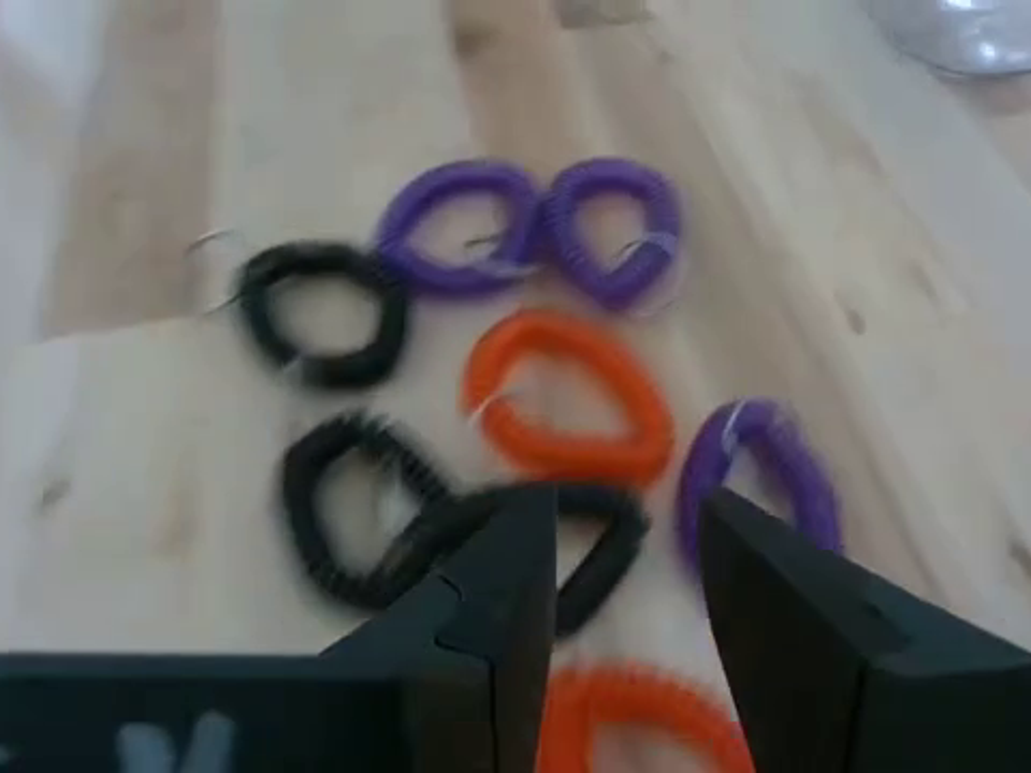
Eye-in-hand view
[request] What's the actual width across the purple spring keychain near <460, 179>? A rough figure will do. Reply in plain English.
[reply] Edge to edge, the purple spring keychain near <460, 179> spans 0.05 m.
[request] How wide is the orange keychain near <570, 458> where the fingers would close on it? A rough figure will do. Reply in plain English.
[reply] In reality, the orange keychain near <570, 458> is 0.06 m wide.
[request] Work out whether the purple spring keychain near <460, 179> or the orange keychain near <570, 458> is the more distant one. Reply in plain English.
[reply] In terms of distance to the camera, between the purple spring keychain near <460, 179> and the orange keychain near <570, 458> the larger belongs to the purple spring keychain.
[request] For a two-finger grasp, how wide is the black keychain near <288, 260>? A rough figure will do. Reply in plain English.
[reply] The black keychain near <288, 260> is approximately 0.04 m in width.
[request] Estimate the true distance between the black keychain near <288, 260> and the orange keychain near <570, 458>. A rough figure will do. Reply in plain English.
[reply] In the real scene, the black keychain near <288, 260> and the orange keychain near <570, 458> are separated by 0.10 m, point to point.
